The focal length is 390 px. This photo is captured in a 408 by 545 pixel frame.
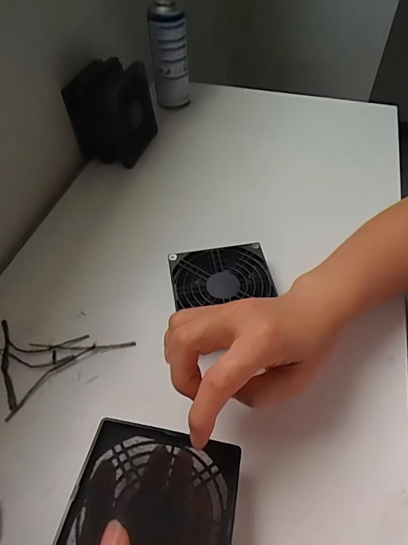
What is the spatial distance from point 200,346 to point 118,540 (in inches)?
4.22

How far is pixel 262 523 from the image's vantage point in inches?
10.48

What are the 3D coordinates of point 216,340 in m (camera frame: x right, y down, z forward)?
(0.008, 0.042, 0.237)

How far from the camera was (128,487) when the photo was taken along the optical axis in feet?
0.797

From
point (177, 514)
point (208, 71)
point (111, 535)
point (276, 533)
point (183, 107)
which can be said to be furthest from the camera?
point (208, 71)

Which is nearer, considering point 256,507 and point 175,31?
point 256,507

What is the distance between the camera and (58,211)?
26.50 inches

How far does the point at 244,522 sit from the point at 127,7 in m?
0.575

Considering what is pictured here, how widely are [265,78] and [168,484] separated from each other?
2.194ft

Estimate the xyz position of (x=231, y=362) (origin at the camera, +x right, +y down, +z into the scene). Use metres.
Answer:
(0.016, 0.053, 0.227)

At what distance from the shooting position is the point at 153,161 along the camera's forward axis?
68.7 cm

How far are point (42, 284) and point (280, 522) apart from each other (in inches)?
21.24

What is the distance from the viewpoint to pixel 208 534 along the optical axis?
0.229m

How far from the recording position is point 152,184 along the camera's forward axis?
0.717 meters

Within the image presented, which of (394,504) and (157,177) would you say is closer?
(394,504)

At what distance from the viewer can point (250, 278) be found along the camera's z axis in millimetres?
359

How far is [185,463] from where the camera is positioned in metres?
0.256

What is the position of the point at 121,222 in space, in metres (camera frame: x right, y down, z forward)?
(-0.154, -0.092, 0.729)

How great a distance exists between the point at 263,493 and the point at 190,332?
0.139 meters

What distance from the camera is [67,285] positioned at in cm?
69.8

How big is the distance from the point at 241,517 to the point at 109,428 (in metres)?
0.111

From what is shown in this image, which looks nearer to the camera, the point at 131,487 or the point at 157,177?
the point at 131,487

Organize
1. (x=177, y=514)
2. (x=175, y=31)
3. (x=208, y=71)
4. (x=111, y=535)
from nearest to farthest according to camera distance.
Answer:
(x=111, y=535), (x=177, y=514), (x=175, y=31), (x=208, y=71)
